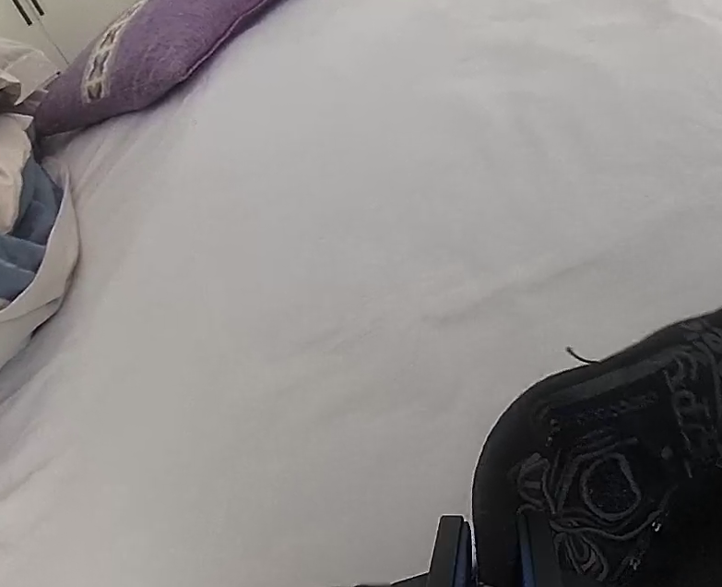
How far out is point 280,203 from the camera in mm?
362

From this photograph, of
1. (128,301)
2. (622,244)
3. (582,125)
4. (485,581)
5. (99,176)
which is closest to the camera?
(485,581)

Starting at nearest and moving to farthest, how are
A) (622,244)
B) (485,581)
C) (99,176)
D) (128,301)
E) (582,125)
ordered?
(485,581) < (622,244) < (582,125) < (128,301) < (99,176)

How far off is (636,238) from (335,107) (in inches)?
10.53

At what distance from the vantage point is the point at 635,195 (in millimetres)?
244

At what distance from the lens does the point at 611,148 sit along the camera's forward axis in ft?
0.893

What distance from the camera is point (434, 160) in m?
0.323

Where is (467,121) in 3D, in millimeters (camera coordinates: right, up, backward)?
(61, 107, -338)

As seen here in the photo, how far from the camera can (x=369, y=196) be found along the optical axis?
32.5 centimetres

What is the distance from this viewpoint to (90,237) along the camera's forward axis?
484 millimetres

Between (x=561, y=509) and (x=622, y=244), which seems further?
(x=622, y=244)

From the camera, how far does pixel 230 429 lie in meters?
0.258

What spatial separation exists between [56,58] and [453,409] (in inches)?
94.66

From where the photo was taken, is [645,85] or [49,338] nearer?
[645,85]

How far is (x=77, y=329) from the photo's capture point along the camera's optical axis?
390 millimetres

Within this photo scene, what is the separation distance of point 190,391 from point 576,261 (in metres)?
0.199

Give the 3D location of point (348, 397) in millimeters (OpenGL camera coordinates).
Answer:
(-6, -43, -239)

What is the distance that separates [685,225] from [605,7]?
0.265 meters

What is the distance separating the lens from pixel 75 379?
351 mm

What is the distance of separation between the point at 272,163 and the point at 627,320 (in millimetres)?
280

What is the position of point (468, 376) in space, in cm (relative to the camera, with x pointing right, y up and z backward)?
(4.2, -3.2, -21.9)

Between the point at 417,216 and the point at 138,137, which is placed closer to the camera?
the point at 417,216

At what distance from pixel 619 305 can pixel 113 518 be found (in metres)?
0.259
